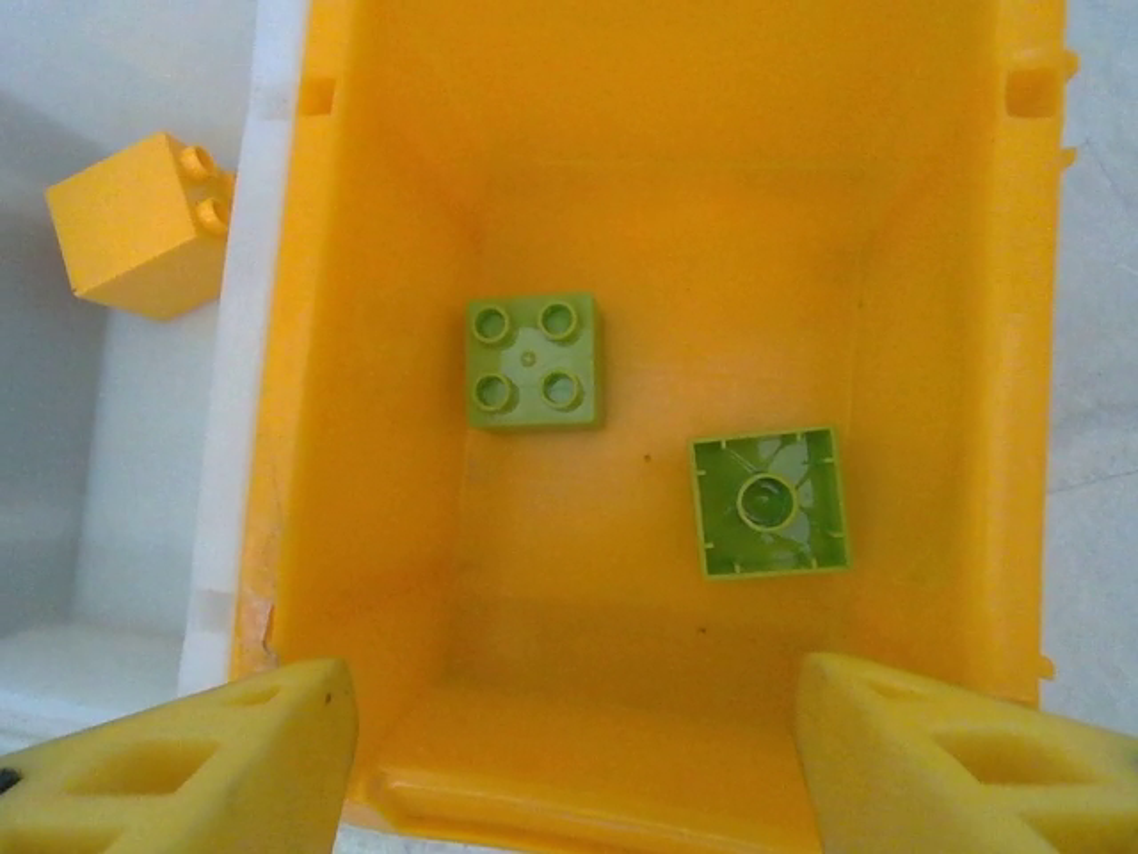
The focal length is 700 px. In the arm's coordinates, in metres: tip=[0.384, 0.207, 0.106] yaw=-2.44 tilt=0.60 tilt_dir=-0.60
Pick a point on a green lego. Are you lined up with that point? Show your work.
Green lego: at (769, 490)
Where the gripper would land if lowered straight down: (631, 605)
Offset right in the picture ≈ 0.032 m
Offset up in the picture ≈ 0.029 m
Picture right, in the arm's axes = (cos(yaw), sin(yaw)) = (cos(-2.44), sin(-2.44)) = (-0.764, -0.645)
Picture up, in the arm's axes = (-sin(yaw), cos(yaw)) = (0.645, -0.764)
Move = offset right × picture right + offset up × picture up = 0.032 × (-0.764, -0.645) + 0.029 × (0.645, -0.764) = (-0.006, -0.043) m
Goal = tip + move = (0.384, 0.207) + (-0.006, -0.043) = (0.378, 0.164) m
Length of the move = √((-0.006)² + (-0.043)²) = 0.043 m
Lined up (within 0.02 m)? 0.043 ≥ 0.02, so no
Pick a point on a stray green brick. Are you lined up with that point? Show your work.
Stray green brick: at (530, 346)
Where the gripper would land if lowered straight down: (631, 605)
Offset right in the picture ≈ -0.021 m
Offset up in the picture ≈ 0.064 m
Picture right, in the arm's axes = (cos(yaw), sin(yaw)) = (cos(-2.44), sin(-2.44)) = (-0.764, -0.645)
Picture up, in the arm's axes = (-sin(yaw), cos(yaw)) = (0.645, -0.764)
Move = offset right × picture right + offset up × picture up = -0.021 × (-0.764, -0.645) + 0.064 × (0.645, -0.764) = (0.057, -0.035) m
Goal = tip + move = (0.384, 0.207) + (0.057, -0.035) = (0.441, 0.172) m
Length of the move = √(0.057² + (-0.035)²) = 0.067 m
Lined up (within 0.02 m)? 0.067 ≥ 0.02, so no
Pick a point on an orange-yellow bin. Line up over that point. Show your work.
Orange-yellow bin: at (795, 196)
Where the gripper would land if lowered straight down: (631, 605)
Offset right in the picture ≈ 0.044 m
Offset up in the picture ≈ 0.103 m
Picture right, in the arm's axes = (cos(yaw), sin(yaw)) = (cos(-2.44), sin(-2.44)) = (-0.764, -0.645)
Picture up, in the arm's axes = (-sin(yaw), cos(yaw)) = (0.645, -0.764)
Move = offset right × picture right + offset up × picture up = 0.044 × (-0.764, -0.645) + 0.103 × (0.645, -0.764) = (0.033, -0.107) m
Goal = tip + move = (0.384, 0.207) + (0.033, -0.107) = (0.417, 0.100) m
Length of the move = √(0.033² + (-0.107)²) = 0.112 m
Lined up already (within 0.02 m)? 0.112 ≥ 0.02, so no
